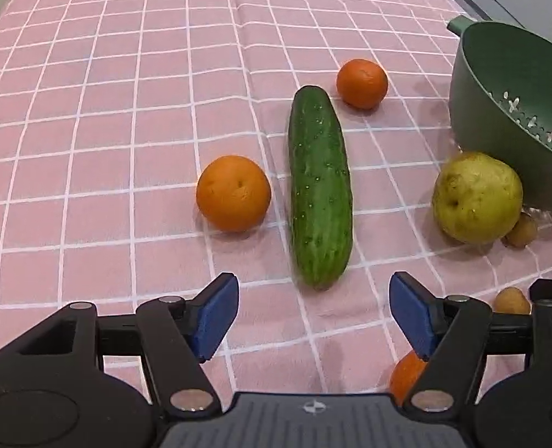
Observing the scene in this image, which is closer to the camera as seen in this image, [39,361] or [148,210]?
[39,361]

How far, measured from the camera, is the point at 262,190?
232 millimetres

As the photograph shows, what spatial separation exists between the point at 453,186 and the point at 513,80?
0.696 feet

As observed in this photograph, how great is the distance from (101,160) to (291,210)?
13.7 centimetres

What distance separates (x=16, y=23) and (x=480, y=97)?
46.3 centimetres

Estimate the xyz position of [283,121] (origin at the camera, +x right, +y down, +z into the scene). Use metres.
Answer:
(0.006, -0.080, 0.311)

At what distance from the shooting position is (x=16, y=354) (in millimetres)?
69

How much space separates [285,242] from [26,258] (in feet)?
0.54

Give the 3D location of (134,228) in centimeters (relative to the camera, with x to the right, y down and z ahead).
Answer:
(-8.7, 0.4, 23.9)

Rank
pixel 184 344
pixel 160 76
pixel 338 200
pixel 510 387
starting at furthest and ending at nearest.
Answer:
pixel 160 76
pixel 338 200
pixel 184 344
pixel 510 387

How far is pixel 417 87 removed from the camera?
1.192 ft

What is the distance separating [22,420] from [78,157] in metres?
0.24

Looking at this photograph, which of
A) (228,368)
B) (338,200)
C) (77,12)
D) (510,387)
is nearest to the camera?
(510,387)

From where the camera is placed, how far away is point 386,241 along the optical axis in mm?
259

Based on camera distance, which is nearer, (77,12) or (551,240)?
(551,240)

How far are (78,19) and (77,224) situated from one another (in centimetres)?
25.8

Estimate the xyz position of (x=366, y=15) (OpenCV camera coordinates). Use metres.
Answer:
(0.103, -0.244, 0.425)

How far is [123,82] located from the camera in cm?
31.1

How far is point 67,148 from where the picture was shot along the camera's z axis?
265 millimetres

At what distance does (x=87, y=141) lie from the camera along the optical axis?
0.27 m

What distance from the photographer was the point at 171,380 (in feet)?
0.23

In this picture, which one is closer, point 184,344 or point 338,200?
point 184,344

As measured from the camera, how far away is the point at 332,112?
271 millimetres
